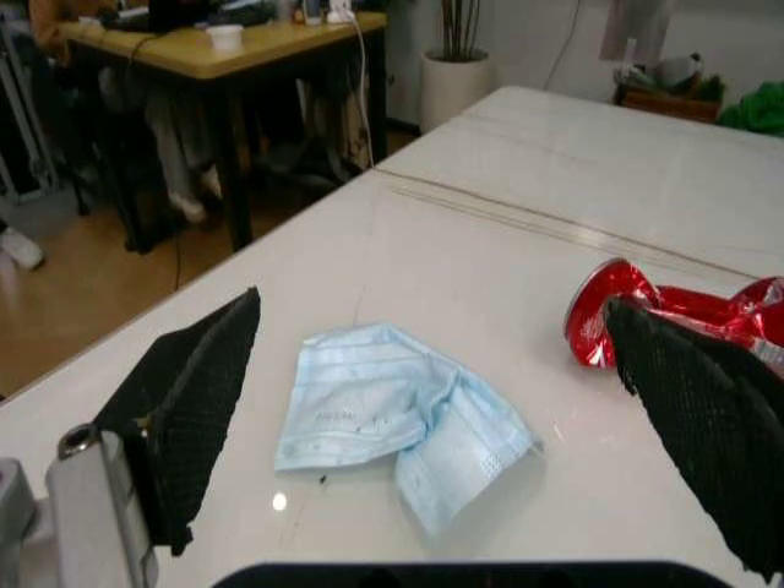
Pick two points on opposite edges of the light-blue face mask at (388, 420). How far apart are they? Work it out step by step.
Real size ≈ 13.5 cm
Endpoints: (295, 382), (505, 468)
Apparent size = √((505 - 295)² + (468 - 382)²) = 227 px
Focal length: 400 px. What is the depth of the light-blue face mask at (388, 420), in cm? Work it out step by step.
Distance = focal length × real size / apparent size = 400 × 13.5 / 227 = 23.8 cm
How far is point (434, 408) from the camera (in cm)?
24.4
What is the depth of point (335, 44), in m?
1.315
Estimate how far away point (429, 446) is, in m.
0.228
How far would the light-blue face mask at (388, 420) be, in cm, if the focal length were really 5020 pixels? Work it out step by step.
Distance = focal length × real size / apparent size = 5020 × 13.5 / 227 = 298.5 cm
